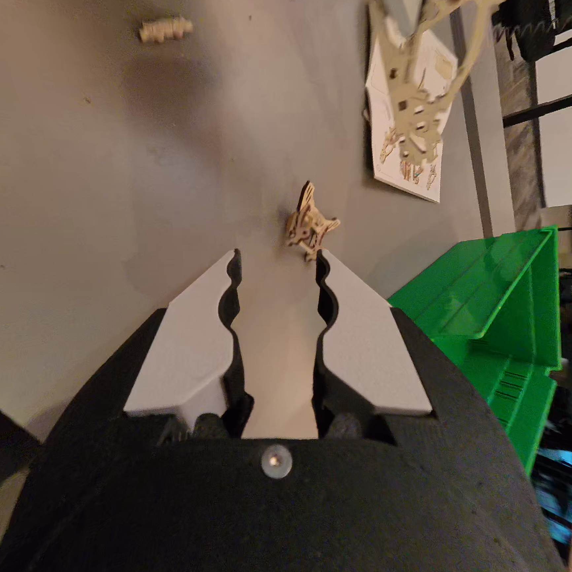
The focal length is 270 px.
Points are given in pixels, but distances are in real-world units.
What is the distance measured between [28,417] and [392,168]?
326mm

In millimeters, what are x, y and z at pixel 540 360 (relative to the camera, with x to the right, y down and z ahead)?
(368, 106, 395)

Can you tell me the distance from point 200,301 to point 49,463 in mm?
54

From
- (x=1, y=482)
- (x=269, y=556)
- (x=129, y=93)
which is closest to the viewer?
(x=269, y=556)

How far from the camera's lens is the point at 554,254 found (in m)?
0.34

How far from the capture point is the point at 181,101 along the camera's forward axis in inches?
5.80

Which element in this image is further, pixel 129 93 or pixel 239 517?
pixel 129 93

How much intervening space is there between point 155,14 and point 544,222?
560.5 cm

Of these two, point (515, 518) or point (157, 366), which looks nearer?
point (515, 518)

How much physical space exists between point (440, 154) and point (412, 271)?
0.531 ft

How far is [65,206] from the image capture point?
4.73 inches

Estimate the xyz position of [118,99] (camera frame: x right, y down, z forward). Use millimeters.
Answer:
(-84, -95, 129)

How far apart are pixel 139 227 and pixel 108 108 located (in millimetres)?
59

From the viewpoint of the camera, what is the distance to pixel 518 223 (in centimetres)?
319.1

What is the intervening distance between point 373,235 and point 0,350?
27.6 centimetres

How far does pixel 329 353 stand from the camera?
77 mm

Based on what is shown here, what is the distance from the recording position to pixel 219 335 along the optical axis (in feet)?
0.27

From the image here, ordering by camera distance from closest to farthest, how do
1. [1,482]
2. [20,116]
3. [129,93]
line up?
[20,116]
[129,93]
[1,482]

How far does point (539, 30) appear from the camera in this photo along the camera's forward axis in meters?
1.04

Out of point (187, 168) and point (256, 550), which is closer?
point (256, 550)

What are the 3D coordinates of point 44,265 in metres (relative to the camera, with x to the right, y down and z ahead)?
(-0.109, -0.010, 0.117)

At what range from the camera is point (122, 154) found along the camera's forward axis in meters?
0.13

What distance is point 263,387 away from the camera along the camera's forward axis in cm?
19.8
